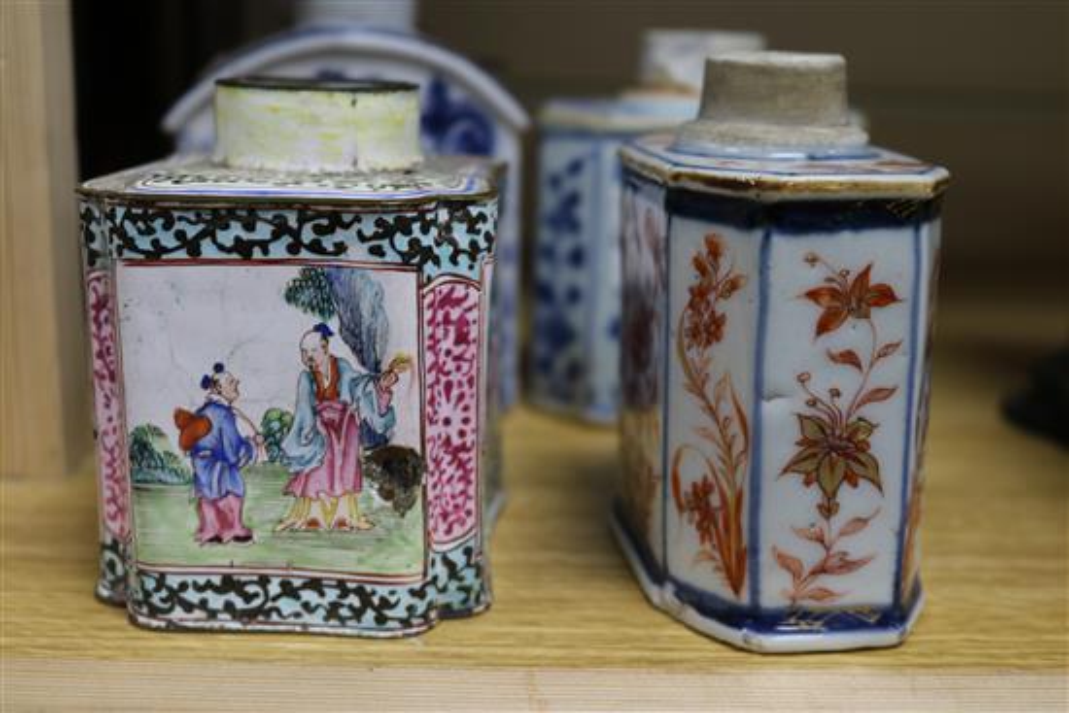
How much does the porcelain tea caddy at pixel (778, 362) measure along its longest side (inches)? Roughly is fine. 5 inches
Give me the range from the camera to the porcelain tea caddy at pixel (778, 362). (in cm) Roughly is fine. 42 centimeters
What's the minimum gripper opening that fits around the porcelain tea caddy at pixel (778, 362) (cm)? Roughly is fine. 6 centimeters
